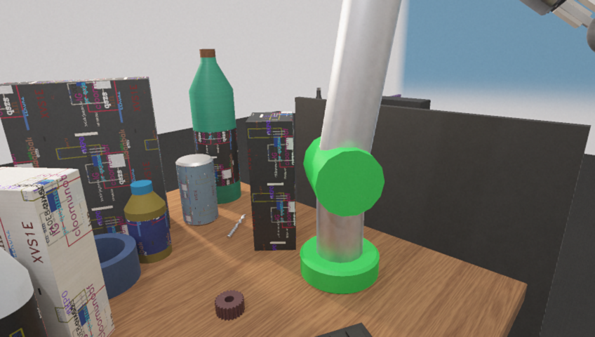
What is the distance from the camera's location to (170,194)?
0.816 m

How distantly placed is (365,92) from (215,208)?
0.387m

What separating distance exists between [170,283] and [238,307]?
0.127 meters

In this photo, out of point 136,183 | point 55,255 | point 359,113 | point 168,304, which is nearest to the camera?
point 55,255

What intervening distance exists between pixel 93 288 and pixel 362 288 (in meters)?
0.319

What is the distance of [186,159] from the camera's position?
0.652m

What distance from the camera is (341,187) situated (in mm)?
430

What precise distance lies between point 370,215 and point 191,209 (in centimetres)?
54.0

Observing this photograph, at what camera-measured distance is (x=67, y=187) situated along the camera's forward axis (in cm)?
34.4

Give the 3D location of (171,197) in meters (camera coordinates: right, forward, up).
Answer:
(-0.280, 0.796, -0.065)

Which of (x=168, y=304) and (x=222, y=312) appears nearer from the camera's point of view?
(x=222, y=312)

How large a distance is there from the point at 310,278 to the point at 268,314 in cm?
7.6

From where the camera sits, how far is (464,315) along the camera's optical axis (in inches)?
17.01

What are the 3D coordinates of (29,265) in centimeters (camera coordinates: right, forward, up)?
(-24.8, 33.2, -8.9)

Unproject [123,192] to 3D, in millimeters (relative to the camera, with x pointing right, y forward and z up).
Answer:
(-296, 611, -41)

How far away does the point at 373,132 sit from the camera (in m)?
0.445

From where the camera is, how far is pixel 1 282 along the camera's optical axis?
0.288 metres

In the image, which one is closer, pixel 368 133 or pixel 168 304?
pixel 368 133

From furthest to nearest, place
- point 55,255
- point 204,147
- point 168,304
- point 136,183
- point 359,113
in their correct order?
point 204,147, point 136,183, point 168,304, point 359,113, point 55,255

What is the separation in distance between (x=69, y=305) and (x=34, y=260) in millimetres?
57

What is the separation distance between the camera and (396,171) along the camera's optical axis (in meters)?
0.917

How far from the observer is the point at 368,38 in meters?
0.394

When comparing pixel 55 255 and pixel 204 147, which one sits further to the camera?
pixel 204 147
